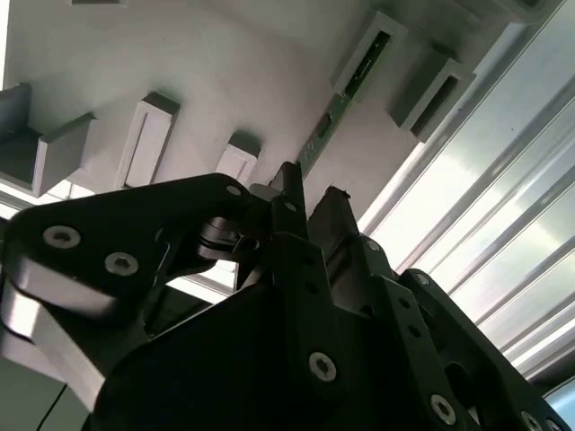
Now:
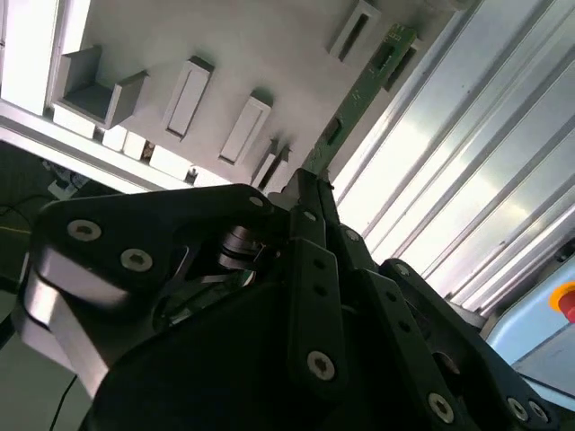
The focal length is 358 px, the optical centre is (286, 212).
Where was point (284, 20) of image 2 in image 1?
[272, 42]
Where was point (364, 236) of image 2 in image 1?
hidden
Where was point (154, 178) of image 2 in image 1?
hidden
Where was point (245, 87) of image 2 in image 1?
[223, 130]
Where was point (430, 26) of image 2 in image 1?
[475, 47]
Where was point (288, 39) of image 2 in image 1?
[279, 67]
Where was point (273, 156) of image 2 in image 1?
hidden
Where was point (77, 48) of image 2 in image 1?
[3, 83]
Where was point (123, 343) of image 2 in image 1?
on the gripper
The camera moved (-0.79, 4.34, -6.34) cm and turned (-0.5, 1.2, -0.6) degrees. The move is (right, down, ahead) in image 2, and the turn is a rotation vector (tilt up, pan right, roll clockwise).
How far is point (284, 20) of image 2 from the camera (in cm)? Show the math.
Match in image 1: (272, 42)
Lens distortion: small
Without the rotation = (272, 42) rotated by (0.5, -1.2, 0.6) degrees = (266, 38)
Shift in x = 266 − 284 = -18 px
Pixels from centre = 266 − 286 = -20 px
Depth = (focal length × move right − pixels from centre × move ahead) / shift = (358 × (-0.79) − (-20) × (-6.34)) / (-18) = (-282.82 − 126.8) / (-18) = -409.62 / (-18) = 22.8 cm
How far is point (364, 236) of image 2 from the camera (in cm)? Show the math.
Match in image 1: hidden, so can't triangulate
Estimated depth ≈ 32.7 cm
